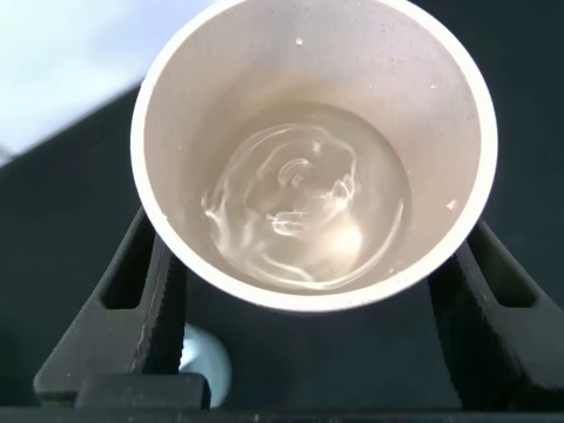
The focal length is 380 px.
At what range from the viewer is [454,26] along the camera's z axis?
393 millimetres

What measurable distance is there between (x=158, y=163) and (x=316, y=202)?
0.06 meters

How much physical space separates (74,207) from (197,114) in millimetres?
291

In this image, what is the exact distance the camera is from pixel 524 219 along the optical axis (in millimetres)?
321

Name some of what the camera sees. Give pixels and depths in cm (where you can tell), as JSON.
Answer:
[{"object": "water", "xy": [302, 193]}, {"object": "cream cup", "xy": [311, 71], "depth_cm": 11.4}]

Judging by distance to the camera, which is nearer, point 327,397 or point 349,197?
point 349,197

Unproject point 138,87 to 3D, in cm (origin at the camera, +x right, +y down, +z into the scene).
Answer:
(-14.6, -12.5, 37.6)

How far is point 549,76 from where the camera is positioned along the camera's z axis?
369 millimetres

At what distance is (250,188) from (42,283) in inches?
11.05

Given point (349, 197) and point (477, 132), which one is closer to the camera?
point (477, 132)

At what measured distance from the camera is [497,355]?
0.07m

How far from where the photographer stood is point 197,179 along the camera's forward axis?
0.376ft

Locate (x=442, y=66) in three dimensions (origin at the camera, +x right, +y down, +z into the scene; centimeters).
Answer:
(3.7, -3.3, 8.8)

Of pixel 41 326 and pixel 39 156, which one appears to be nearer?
pixel 41 326

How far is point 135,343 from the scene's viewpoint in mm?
71

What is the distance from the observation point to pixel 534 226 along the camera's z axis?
0.32 metres

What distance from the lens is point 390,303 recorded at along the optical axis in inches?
11.81

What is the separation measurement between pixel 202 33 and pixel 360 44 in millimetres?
42
